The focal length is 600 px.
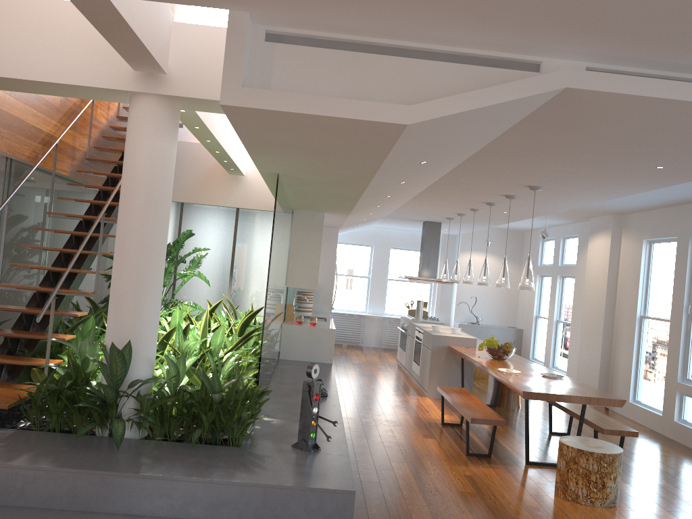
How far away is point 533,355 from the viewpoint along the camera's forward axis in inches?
449

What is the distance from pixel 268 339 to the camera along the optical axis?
5307 millimetres

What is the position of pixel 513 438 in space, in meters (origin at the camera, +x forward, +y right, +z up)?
(6.20, 1.74, -1.85)

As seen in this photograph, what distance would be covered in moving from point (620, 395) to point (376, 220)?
476cm

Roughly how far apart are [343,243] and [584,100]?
993 centimetres

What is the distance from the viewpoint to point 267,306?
476 centimetres

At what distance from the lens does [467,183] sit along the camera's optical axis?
5880mm

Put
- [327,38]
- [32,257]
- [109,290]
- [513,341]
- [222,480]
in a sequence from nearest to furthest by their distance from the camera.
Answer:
[327,38] < [222,480] < [32,257] < [109,290] < [513,341]

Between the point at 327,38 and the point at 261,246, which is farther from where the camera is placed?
the point at 261,246

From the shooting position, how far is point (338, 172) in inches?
172

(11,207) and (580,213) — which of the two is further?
(580,213)

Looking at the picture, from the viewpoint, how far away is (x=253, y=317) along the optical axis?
652 centimetres

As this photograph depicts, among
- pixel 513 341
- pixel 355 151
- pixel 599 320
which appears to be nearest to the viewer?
pixel 355 151

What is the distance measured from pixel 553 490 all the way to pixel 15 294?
5.06 metres

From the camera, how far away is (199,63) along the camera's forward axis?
12.7ft

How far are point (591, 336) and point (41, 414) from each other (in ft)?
24.3

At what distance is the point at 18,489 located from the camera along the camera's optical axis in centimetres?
317

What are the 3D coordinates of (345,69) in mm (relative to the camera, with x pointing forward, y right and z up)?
(2919, -2, 923)

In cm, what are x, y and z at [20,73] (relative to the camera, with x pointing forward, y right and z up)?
(380, -207, 118)

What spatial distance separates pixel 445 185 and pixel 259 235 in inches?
121

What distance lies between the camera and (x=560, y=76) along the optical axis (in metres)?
2.84

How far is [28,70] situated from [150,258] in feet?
4.63

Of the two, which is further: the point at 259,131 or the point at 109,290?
the point at 109,290
